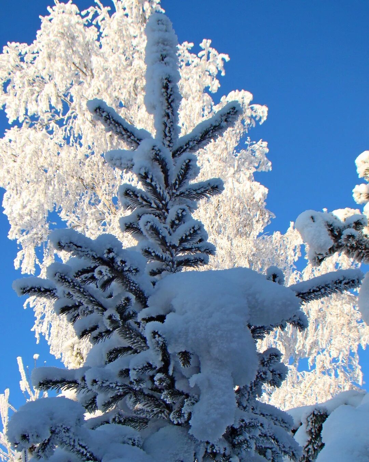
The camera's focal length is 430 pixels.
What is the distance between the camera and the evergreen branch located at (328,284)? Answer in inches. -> 45.7 inches
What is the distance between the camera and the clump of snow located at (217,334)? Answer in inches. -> 37.3 inches
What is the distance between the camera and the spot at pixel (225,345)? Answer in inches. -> 36.9 inches
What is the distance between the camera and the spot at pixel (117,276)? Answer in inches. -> 41.9 inches
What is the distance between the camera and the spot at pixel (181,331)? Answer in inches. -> 37.6 inches
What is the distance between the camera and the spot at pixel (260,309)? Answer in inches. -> 40.0 inches
